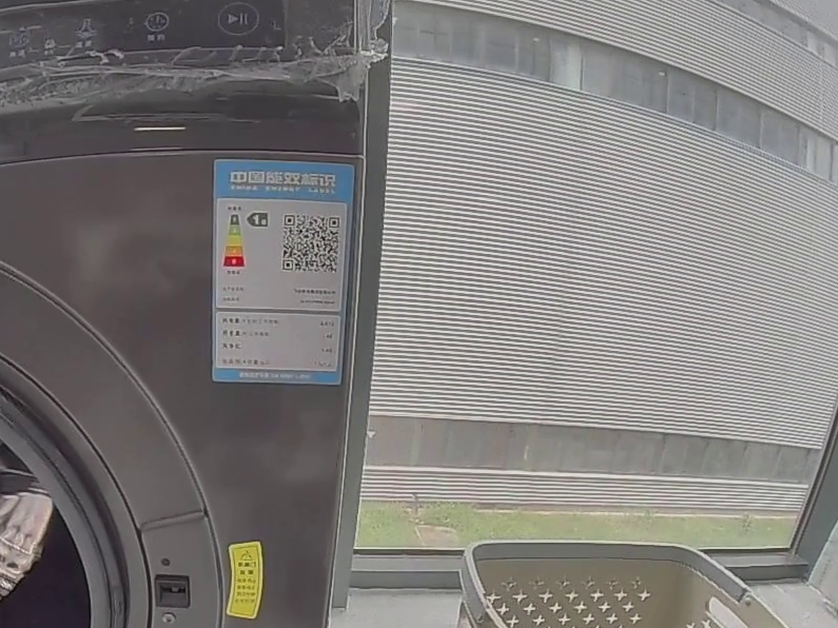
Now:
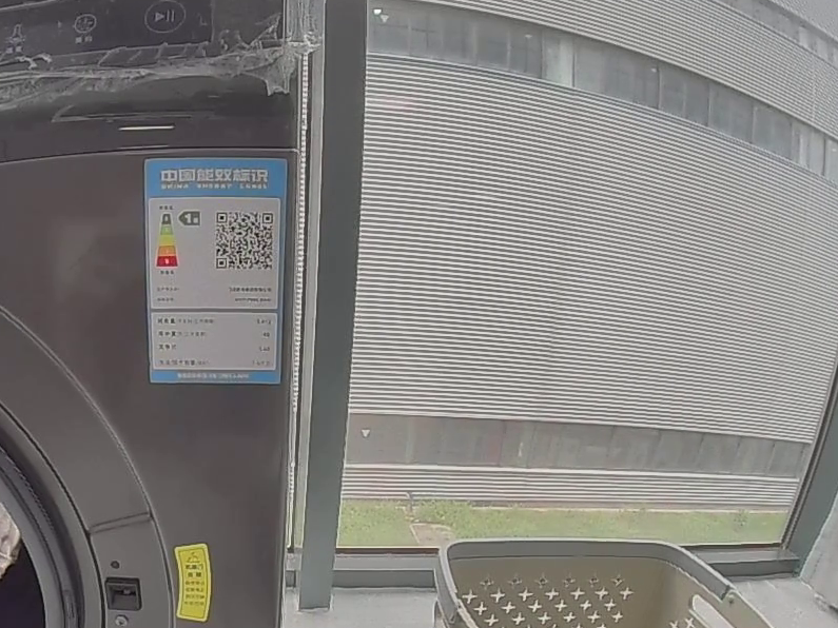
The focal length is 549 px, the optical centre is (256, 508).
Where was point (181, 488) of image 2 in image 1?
[238, 486]
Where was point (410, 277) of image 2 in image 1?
[418, 278]
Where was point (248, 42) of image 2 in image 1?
[321, 49]
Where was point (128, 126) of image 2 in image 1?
[198, 126]
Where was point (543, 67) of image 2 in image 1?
[551, 71]
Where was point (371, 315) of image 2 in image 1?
[391, 317]
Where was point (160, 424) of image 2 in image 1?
[219, 422]
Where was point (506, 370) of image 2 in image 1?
[523, 373]
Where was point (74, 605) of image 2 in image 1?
[121, 602]
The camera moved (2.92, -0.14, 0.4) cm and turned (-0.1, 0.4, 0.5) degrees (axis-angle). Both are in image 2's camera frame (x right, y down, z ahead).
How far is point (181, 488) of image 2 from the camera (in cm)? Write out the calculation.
In image 1: (238, 486)
Lens distortion: small
Without the rotation = (238, 486) rotated by (0.1, -0.4, -0.5) degrees = (234, 485)
Parallax in x = 234 − 181 = 53 px
Pixels from centre = 234 − 256 = -22 px
Depth = (focal length × move right − pixels from centre × move ahead) ÷ parallax = (549 × 2.92 − (-22) × 0.4) ÷ 53 = (1603.08 − (-8.8)) ÷ 53 = 1611.88 ÷ 53 = 30.4 cm
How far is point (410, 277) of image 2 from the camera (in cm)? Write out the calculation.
In image 1: (418, 278)
Lens distortion: too large to triangulate
Depth ≈ 98.0 cm
